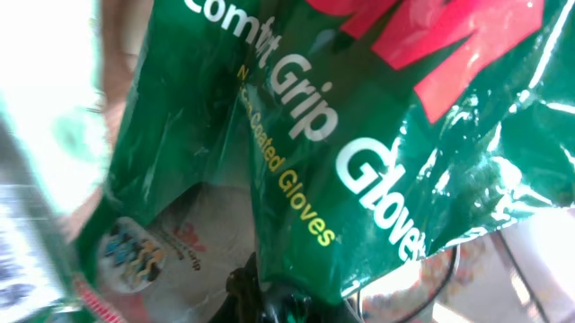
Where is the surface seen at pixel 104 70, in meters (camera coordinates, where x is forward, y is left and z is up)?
(0.170, 0.108, 0.054)

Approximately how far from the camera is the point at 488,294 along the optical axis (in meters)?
2.77

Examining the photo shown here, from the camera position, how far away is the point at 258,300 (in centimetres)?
6.5

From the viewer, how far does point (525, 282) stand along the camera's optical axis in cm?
253.3

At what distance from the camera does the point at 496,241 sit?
2.75 meters

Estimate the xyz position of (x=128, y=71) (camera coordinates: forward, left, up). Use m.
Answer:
(0.189, 0.105, 0.059)

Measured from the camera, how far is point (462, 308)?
293.0 cm

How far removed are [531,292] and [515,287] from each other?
0.12 metres

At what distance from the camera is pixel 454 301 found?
117.88 inches

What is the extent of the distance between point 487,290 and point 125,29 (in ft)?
11.68

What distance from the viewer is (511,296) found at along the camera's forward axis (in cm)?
257.4

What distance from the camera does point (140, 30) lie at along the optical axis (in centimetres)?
19.2

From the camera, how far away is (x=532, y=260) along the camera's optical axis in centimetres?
255.2

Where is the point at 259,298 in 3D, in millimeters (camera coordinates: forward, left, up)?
(66, 7, -31)
